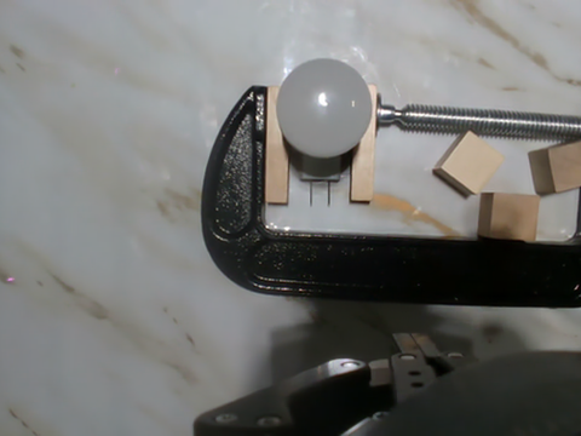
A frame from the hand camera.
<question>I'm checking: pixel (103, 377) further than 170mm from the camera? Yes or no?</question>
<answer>yes</answer>
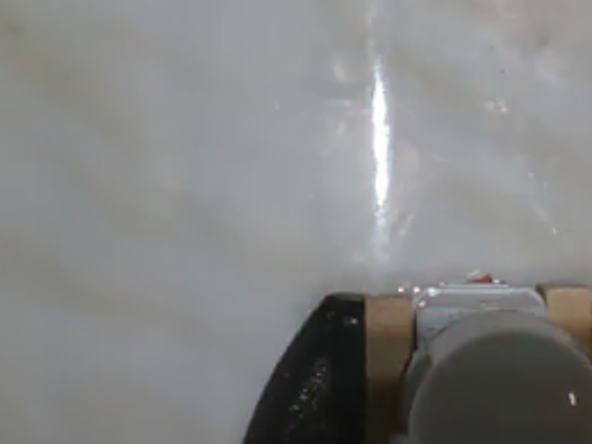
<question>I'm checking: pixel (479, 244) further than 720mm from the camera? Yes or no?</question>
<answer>no</answer>
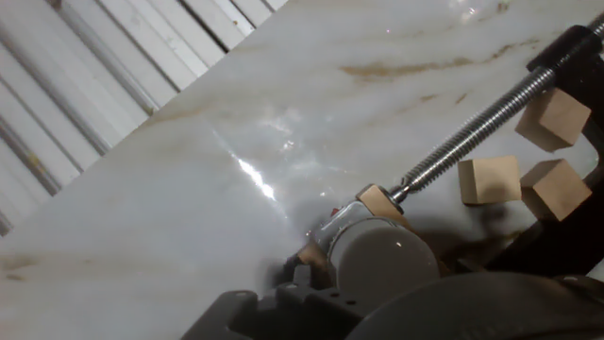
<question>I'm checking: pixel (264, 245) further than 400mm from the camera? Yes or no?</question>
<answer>no</answer>
